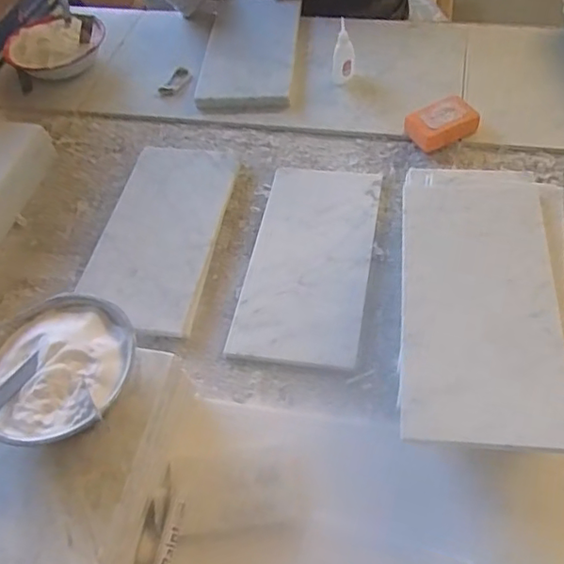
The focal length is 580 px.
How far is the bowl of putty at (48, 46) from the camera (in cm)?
98.1
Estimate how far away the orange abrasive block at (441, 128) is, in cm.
83.2
